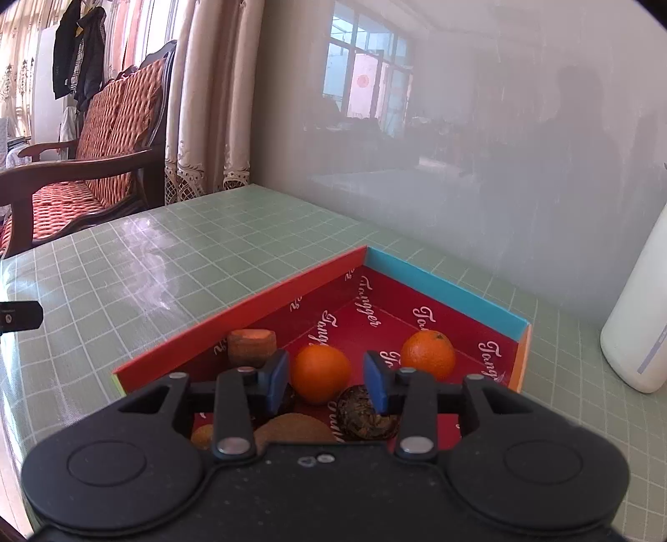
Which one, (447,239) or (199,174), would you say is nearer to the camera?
(447,239)

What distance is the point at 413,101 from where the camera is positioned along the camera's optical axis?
0.405 meters

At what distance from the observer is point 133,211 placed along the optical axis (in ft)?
2.283

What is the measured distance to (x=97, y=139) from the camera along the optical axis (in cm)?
98.1

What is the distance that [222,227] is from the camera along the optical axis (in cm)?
41.3

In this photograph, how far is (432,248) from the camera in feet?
1.429

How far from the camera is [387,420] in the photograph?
0.166m

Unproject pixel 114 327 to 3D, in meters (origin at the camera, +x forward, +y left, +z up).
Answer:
(0.220, 0.182, -0.038)

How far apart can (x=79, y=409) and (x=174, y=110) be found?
2.051 feet

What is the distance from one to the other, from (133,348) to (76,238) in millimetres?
267

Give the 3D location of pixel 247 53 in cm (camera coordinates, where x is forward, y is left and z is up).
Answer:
(49.0, 16.0, 46.8)

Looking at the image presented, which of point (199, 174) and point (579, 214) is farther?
point (199, 174)

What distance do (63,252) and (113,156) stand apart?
0.404 m

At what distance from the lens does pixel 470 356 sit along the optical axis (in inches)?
9.69

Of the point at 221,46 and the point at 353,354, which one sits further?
the point at 221,46

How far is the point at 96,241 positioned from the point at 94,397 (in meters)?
0.270

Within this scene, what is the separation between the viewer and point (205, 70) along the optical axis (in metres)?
0.492

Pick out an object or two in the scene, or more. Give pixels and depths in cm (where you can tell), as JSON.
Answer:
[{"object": "brown kiwi", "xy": [292, 425], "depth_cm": 13.3}, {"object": "red fruit box", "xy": [250, 309], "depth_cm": 19.3}, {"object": "orange", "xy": [320, 373], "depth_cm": 18.1}, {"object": "white thermos jug", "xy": [638, 325]}, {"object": "dark round fruit", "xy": [363, 413], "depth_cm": 16.6}]
